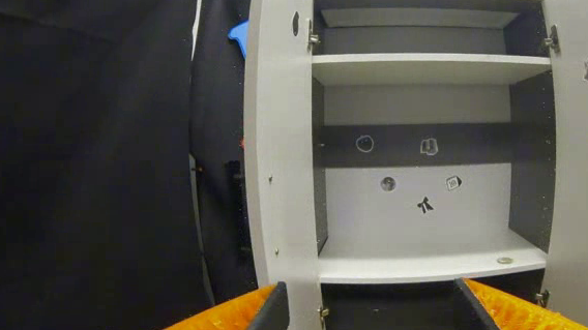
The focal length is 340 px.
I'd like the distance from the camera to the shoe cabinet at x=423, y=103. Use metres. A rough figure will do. The shoe cabinet at x=423, y=103 sits about 0.81 m away.
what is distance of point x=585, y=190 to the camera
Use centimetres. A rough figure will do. Depth: 39 cm.
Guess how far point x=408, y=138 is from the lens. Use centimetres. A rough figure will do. It's 82 cm away.
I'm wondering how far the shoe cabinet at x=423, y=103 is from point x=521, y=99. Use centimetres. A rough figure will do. That's roughly 26 cm.
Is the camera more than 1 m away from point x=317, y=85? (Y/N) N
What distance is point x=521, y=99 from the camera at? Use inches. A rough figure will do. The camera is 26 in from point x=521, y=99.
